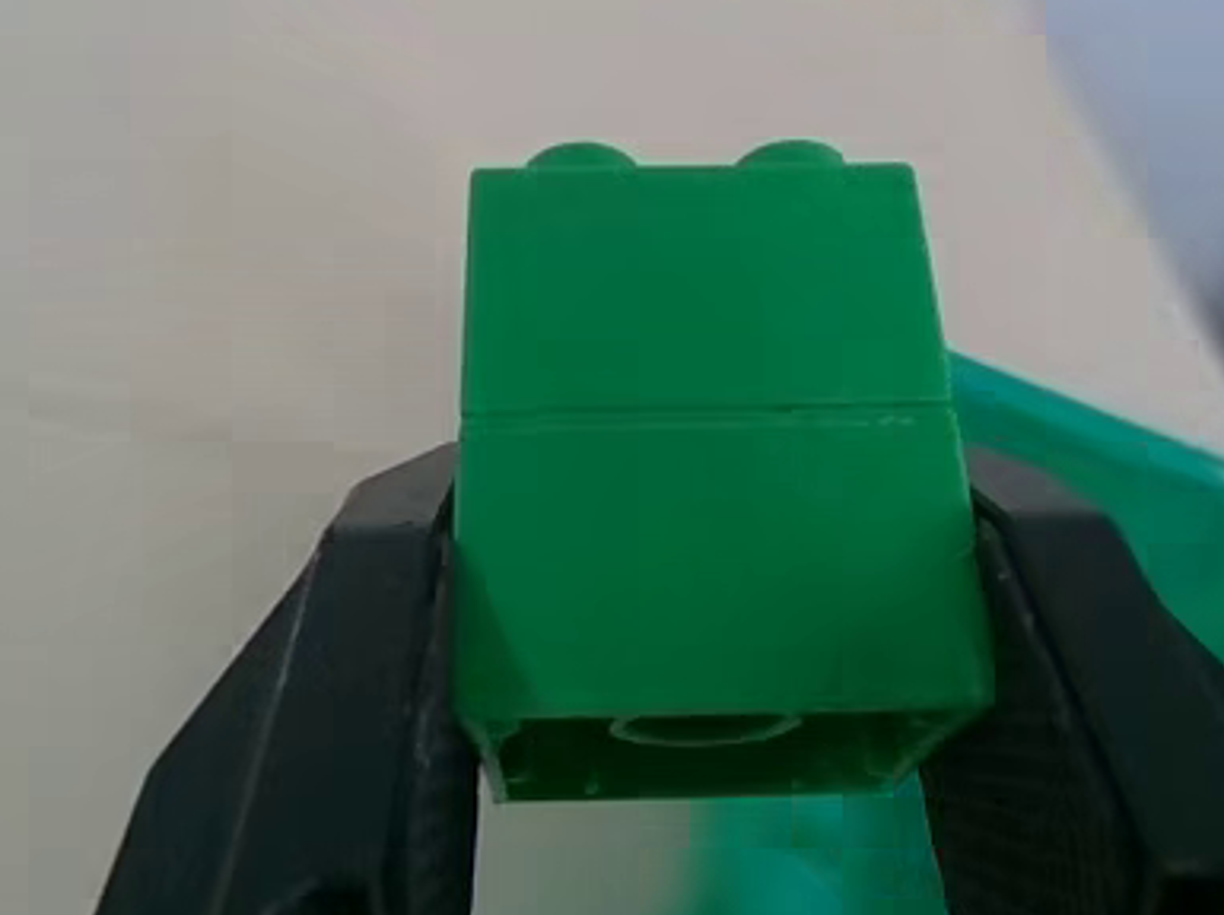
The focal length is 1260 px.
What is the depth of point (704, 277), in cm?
8.4
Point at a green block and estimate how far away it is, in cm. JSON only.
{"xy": [704, 484], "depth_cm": 7.7}
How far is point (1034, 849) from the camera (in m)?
0.066
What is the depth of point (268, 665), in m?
0.066
